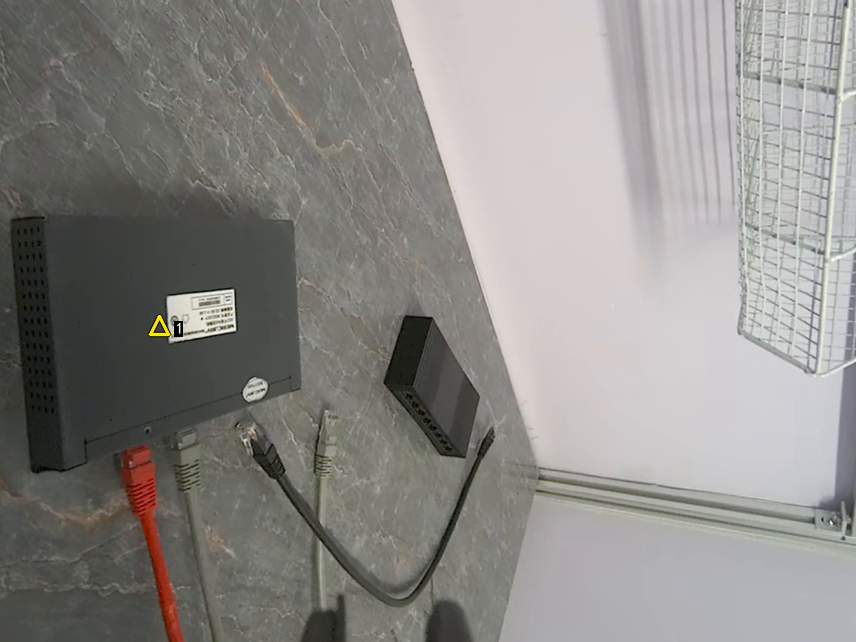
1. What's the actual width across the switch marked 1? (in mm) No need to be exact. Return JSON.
{"result_mm": 100}
